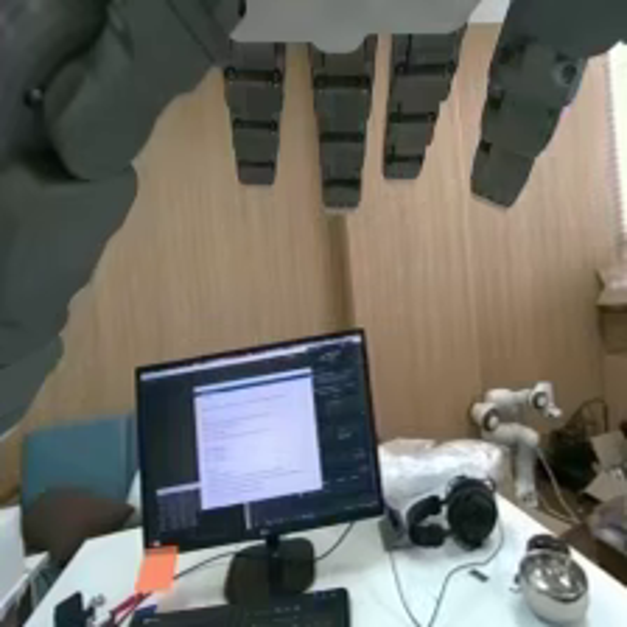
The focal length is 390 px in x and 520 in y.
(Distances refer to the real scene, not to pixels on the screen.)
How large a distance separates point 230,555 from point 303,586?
0.793 ft

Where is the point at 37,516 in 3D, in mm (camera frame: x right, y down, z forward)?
(-1389, 766, 1889)

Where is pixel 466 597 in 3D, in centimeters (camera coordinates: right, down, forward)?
(28.9, 42.0, 74.1)

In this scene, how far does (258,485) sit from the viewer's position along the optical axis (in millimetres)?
871

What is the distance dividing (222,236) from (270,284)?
39.5cm

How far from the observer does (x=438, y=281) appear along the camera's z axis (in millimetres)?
2628

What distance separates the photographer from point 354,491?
0.874 metres

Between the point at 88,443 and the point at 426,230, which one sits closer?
the point at 88,443

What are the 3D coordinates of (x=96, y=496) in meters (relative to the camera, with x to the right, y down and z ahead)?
(-1.168, 0.737, 2.010)

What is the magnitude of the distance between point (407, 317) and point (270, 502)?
6.136 ft

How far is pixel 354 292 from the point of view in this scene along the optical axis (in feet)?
8.219

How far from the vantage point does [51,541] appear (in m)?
1.754

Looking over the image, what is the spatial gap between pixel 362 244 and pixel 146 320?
1.449 m

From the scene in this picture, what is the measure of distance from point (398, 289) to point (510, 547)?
1.792 m

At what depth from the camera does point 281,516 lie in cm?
86.4

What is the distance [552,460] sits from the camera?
2759mm

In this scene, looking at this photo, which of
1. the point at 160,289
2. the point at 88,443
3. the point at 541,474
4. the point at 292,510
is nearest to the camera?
the point at 292,510

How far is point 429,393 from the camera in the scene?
8.481 ft

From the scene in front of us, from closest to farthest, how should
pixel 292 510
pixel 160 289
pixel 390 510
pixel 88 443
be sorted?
pixel 292 510, pixel 390 510, pixel 88 443, pixel 160 289

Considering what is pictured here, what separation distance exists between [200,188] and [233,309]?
64.2cm

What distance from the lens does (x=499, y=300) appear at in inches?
108.15

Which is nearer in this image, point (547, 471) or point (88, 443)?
point (88, 443)

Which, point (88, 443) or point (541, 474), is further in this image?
point (541, 474)
